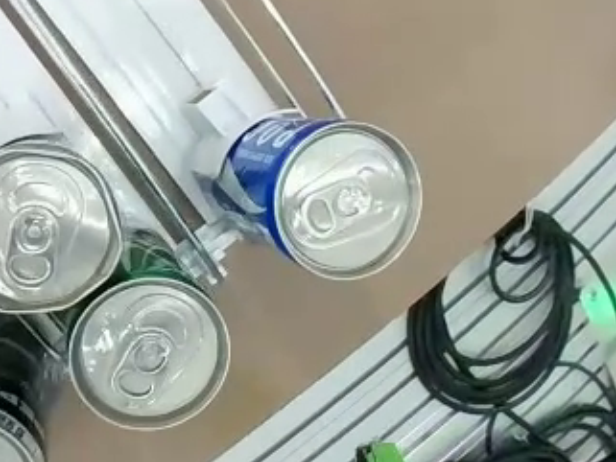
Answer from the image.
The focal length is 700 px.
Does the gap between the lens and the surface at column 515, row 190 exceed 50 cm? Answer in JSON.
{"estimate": false}

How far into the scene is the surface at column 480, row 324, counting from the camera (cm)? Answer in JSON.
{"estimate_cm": 59.0}

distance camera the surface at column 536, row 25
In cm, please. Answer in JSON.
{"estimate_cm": 40.4}

